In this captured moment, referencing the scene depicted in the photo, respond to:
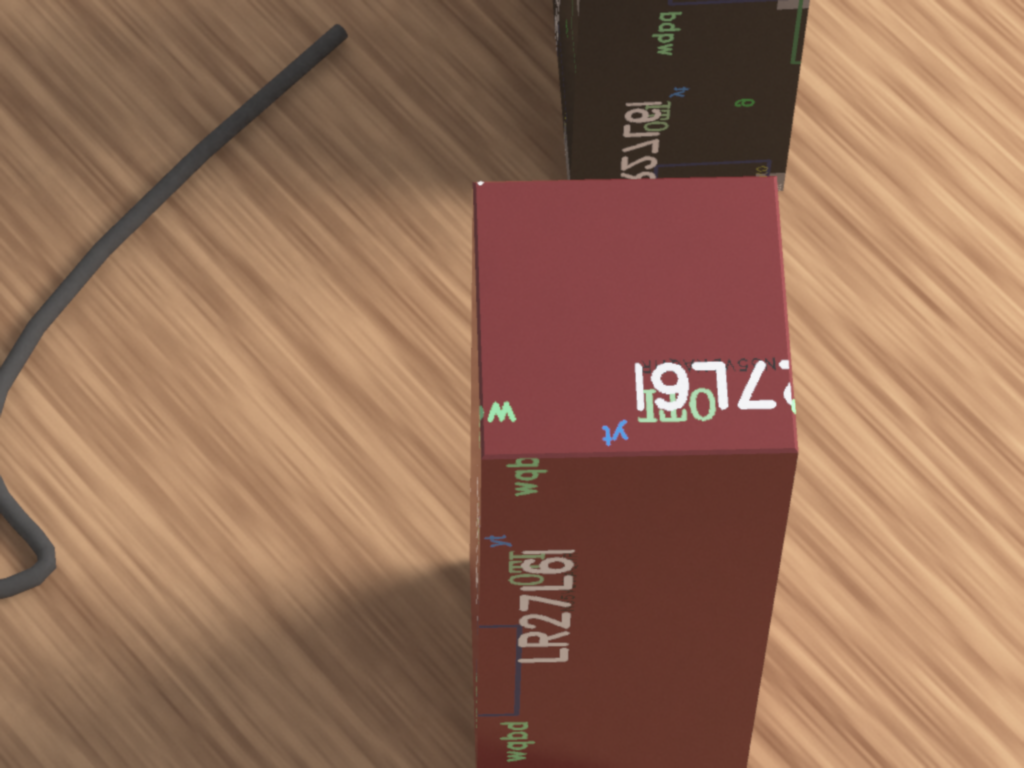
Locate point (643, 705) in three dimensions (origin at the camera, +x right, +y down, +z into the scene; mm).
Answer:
(33, 81, 938)

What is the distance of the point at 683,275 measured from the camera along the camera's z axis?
0.848 m

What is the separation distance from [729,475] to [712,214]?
0.063m

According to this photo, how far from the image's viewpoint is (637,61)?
1.023 m

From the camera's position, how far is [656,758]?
0.966 m

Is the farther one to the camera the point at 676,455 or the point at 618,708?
the point at 618,708

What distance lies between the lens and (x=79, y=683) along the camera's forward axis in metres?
1.004

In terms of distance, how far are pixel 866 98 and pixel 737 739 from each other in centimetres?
23.2

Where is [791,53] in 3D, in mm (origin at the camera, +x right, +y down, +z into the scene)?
(77, -90, 1025)

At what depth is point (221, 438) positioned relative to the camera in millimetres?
1042

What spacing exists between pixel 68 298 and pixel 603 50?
0.170m

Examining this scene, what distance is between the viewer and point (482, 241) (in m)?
0.852

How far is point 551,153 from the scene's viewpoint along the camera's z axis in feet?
3.581

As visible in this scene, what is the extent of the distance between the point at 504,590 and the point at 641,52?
7.88 inches

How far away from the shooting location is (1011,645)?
101.4 centimetres

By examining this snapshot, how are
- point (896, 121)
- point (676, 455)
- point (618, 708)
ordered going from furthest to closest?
point (896, 121) → point (618, 708) → point (676, 455)

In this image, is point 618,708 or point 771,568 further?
point 618,708
